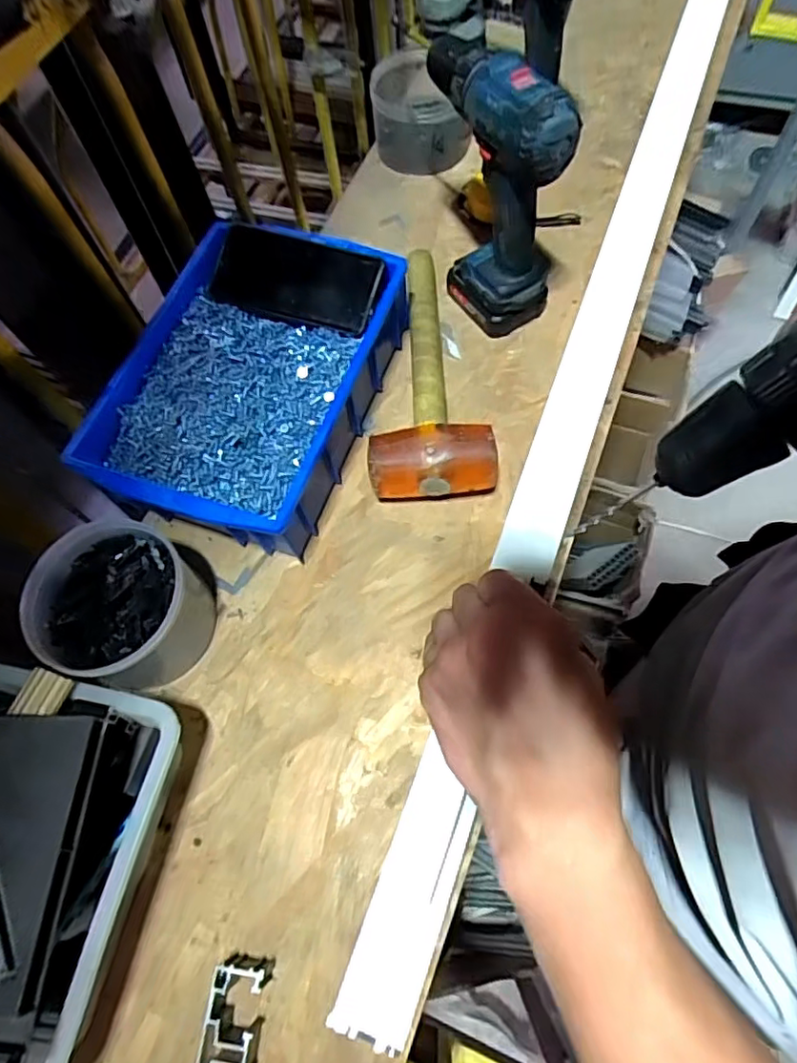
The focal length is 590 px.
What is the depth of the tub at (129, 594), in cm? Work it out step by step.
Edges: (17, 608), (217, 607)
True span ≈ 15.9 cm
Span in the image = √((217 − 17)² + (608 − 607)²) = 200 px
Depth = focal length × true span ÷ span in the image = 590 × 15.9 ÷ 200 = 46.9 cm
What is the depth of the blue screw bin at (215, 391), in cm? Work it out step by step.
Edges: (310, 235), (180, 518)
True span ≈ 28.5 cm
Span in the image = √((310 − 180)² + (518 − 235)²) = 311 px
Depth = focal length × true span ÷ span in the image = 590 × 28.5 ÷ 311 = 54.1 cm
